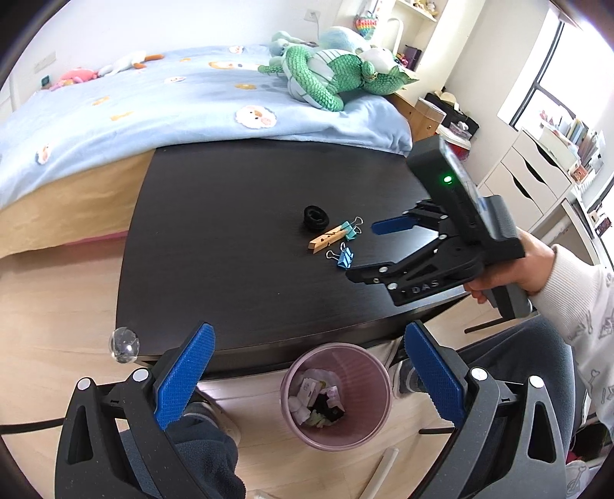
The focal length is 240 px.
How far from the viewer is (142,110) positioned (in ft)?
1.149

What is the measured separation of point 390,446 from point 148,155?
3.025ft

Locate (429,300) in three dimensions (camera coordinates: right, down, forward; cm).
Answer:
(17.2, 5.8, 30.5)

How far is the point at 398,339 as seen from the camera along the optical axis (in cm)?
65.6

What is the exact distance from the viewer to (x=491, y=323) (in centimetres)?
64.6

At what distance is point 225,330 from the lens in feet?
0.729

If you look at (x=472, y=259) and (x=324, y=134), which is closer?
(x=472, y=259)

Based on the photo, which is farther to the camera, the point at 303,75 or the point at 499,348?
the point at 303,75

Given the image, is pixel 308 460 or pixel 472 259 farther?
pixel 308 460

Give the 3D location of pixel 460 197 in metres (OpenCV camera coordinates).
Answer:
(0.101, -0.042, 0.131)

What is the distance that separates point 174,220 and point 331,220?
224 millimetres

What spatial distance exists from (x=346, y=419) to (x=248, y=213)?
0.495 meters

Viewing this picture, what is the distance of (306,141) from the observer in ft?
1.519

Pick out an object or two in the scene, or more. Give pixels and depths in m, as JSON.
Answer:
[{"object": "blue clip", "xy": [344, 256], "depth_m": 0.299}, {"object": "blue cover", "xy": [173, 100], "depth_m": 0.418}, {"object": "pink bin", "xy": [338, 434], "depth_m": 0.399}, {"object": "green plush toy", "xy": [330, 81], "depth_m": 0.456}, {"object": "black table", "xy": [230, 230], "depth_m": 0.290}]

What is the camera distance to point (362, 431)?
363 mm

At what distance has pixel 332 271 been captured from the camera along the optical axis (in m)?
0.294

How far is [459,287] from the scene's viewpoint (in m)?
0.335

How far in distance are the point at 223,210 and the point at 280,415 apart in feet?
1.610
